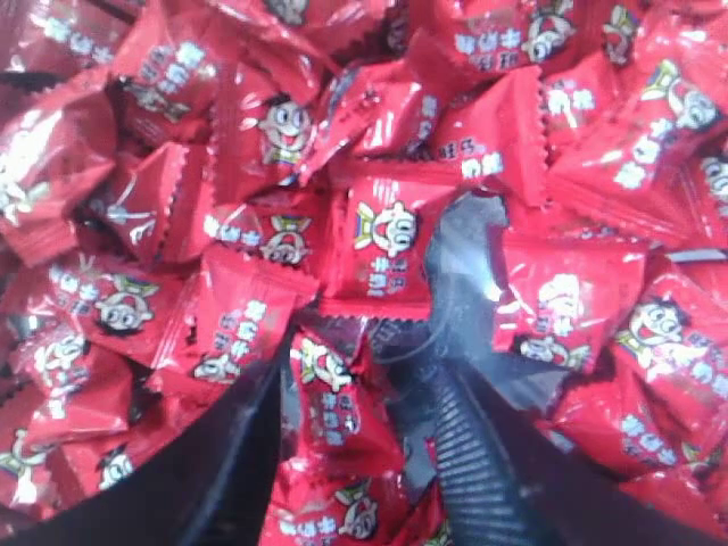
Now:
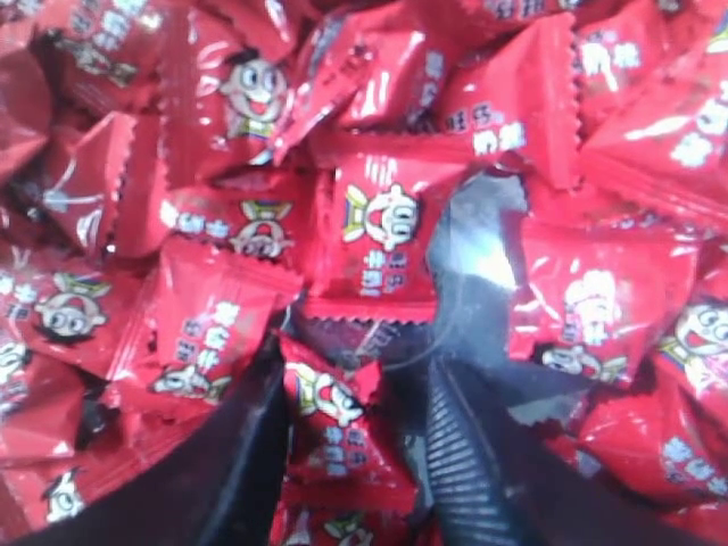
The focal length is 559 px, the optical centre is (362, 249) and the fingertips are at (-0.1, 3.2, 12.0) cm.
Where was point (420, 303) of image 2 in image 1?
[417, 303]
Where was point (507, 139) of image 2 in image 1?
[488, 166]
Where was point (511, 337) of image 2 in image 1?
[495, 333]
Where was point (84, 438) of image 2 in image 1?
[133, 417]
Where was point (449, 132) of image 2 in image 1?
[442, 160]
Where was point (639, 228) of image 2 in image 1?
[597, 238]
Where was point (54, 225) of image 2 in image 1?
[114, 235]
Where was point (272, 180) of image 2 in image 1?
[296, 198]
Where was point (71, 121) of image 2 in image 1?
[130, 149]
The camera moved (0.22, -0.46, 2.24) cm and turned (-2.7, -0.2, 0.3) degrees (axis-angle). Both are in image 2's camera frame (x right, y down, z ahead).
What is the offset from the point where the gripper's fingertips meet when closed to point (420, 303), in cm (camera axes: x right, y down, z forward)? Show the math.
In image 1: (417, 303)
Lens distortion: small
Without the rotation = (417, 303) rotated by (2.7, 0.2, -0.3) degrees = (419, 276)
Shift in y = 276 − 303 = -27 px
Pixels from centre = 276 − 249 = 27 px
Depth = (focal length × move down − pixels from centre × move ahead) / shift = (559 × (-0.46) − 27 × 2.24) / (-27) = (-257.14 − 60.48) / (-27) = -317.62 / (-27) = 11.8 cm
Right of the camera = (x − centre x) × depth / focal length = (420 − 362) × 11.8 / 559 = 1.2 cm
Down from the camera = (y − centre y) × depth / focal length = (303 − 249) × 11.8 / 559 = 1.1 cm
From the fingertips = (right, down, depth) − fingertips = (1.2, 1.1, 11.8) − (-0.1, 3.2, 12.0) = (1.3, -2.1, -0.2) cm
Between the fingers? no
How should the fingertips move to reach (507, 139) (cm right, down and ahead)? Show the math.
In image 1: (488, 166)
Lens distortion: small, but the parallax is too slight for a reliable depth
Depth ≈ 10.2 cm
Right of the camera = (x − centre x) × depth / focal length = (507 − 362) × 10.2 / 559 = 2.6 cm
Down from the camera = (y − centre y) × depth / focal length = (139 − 249) × 10.2 / 559 = -2.0 cm
From the fingertips = (right, down, depth) − fingertips = (2.6, -2.0, 10.2) − (-0.1, 3.2, 12.0) = (2.7, -5.2, -1.8) cm
Between the fingers? no
